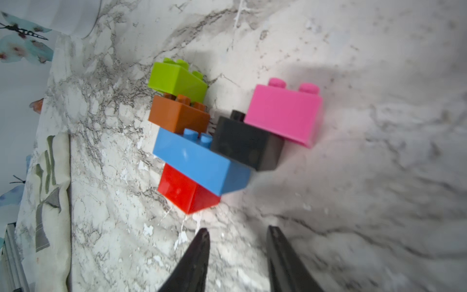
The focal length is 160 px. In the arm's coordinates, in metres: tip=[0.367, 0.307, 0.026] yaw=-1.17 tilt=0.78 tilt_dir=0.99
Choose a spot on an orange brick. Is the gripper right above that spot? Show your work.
Orange brick: pixel (172, 114)
Spot straight below the gripper: (247, 230)
Gap right in the image: about -0.040 m
Gap up in the image: about 0.070 m
Image right, in the arm's axes = (cos(yaw), sin(yaw)) = (cos(-1.17), sin(-1.17)) = (0.390, -0.921)
Image up, in the arm's axes = (-sin(yaw), cos(yaw)) = (0.921, 0.390)
Move = gap right * image right + gap up * image up = -0.040 * (0.390, -0.921) + 0.070 * (0.921, 0.390) = (0.049, 0.064) m
New position = tip + move = (0.367, 0.307) + (0.049, 0.064) = (0.416, 0.371) m
Distance to move = sqrt(0.049^2 + 0.064^2) = 0.081 m
Lined up (within 0.02 m)? 0.081 >= 0.02, so no
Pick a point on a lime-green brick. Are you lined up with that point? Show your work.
Lime-green brick: pixel (172, 79)
Spot straight below the gripper: (247, 230)
Gap right in the image: about -0.042 m
Gap up in the image: about 0.095 m
Image right, in the arm's axes = (cos(yaw), sin(yaw)) = (cos(-1.17), sin(-1.17)) = (0.390, -0.921)
Image up, in the arm's axes = (-sin(yaw), cos(yaw)) = (0.921, 0.390)
Move = gap right * image right + gap up * image up = -0.042 * (0.390, -0.921) + 0.095 * (0.921, 0.390) = (0.071, 0.076) m
New position = tip + move = (0.367, 0.307) + (0.071, 0.076) = (0.438, 0.383) m
Distance to move = sqrt(0.071^2 + 0.076^2) = 0.104 m
Lined up (within 0.02 m)? 0.104 >= 0.02, so no
